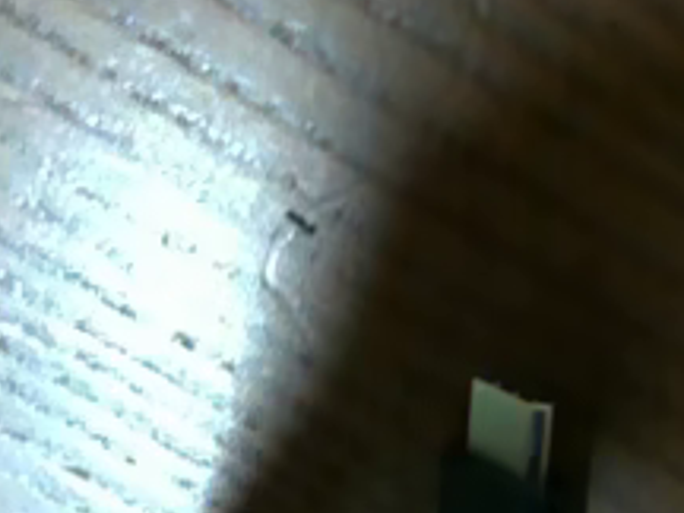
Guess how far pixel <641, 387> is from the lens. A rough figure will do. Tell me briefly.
Roughly 84mm.
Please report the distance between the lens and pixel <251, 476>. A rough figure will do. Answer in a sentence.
It's roughly 93mm from the lens.
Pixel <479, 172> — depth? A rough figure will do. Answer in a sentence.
Pixel <479, 172> sits about 80mm away.
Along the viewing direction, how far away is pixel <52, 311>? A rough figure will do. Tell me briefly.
91mm from the camera.
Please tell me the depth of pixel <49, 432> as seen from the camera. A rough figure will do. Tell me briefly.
Somewhere near 95mm.
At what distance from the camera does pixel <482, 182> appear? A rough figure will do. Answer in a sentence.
It's 80mm away.
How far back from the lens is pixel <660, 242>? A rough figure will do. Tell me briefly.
Somewhere near 79mm.
